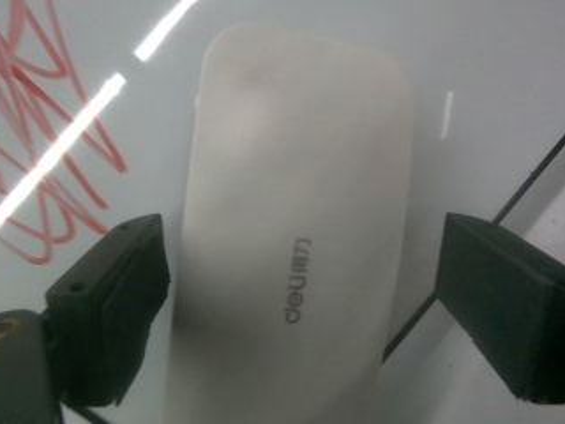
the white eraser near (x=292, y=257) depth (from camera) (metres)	0.085
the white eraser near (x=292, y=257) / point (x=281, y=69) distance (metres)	0.041
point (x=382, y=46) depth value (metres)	0.131
